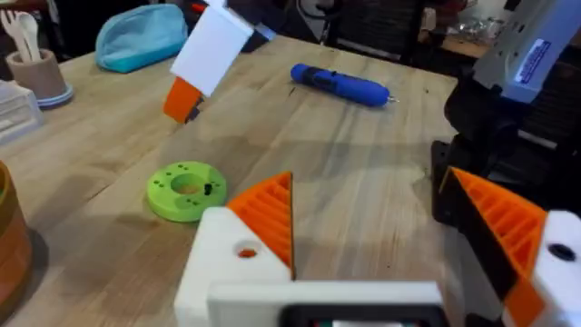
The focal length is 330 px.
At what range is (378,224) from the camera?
40.0 centimetres

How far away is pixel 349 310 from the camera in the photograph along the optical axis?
0.12 meters

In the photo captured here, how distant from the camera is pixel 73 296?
281mm

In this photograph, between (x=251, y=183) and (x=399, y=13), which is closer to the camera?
(x=251, y=183)

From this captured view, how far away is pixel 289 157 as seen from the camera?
1.592ft

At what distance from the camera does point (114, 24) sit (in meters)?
0.59

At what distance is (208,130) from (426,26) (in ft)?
4.70

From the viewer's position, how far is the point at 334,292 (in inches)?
4.86

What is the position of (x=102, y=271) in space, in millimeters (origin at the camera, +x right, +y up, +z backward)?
(-171, -96, -304)

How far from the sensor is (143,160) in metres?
0.44

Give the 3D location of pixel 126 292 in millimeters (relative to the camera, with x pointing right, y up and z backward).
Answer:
(-142, -111, -290)

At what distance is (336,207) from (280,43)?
630mm

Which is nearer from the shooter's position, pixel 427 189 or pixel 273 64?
pixel 427 189

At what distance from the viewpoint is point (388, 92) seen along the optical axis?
25.26 inches

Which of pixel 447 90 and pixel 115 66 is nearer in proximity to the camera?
pixel 115 66

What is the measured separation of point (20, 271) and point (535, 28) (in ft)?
1.69

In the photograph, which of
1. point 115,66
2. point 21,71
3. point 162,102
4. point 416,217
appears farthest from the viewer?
point 115,66

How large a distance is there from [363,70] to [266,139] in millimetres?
428

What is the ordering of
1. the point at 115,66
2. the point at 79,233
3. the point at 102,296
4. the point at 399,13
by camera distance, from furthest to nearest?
1. the point at 399,13
2. the point at 115,66
3. the point at 79,233
4. the point at 102,296

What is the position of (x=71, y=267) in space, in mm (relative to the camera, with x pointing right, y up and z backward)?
(-198, -92, -302)

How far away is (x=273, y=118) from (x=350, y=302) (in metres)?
0.48

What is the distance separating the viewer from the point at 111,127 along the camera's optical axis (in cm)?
48.4
